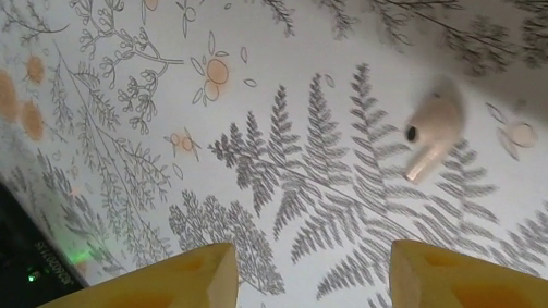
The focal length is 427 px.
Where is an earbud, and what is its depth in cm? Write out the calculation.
Location: (435, 130)
Endpoints: (408, 123), (447, 152)
Size in pixels = √((447 − 408)² + (152 − 123)²) = 49 px
Real size ≈ 1.7 cm
Distance from the camera = focal length × real size ÷ size in pixels = 427 × 1.7 ÷ 49 = 14.8 cm
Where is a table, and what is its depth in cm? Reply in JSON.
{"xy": [282, 2], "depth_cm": 16.8}
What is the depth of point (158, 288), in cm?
7.0
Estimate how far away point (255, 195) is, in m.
0.19
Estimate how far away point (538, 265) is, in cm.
13.1
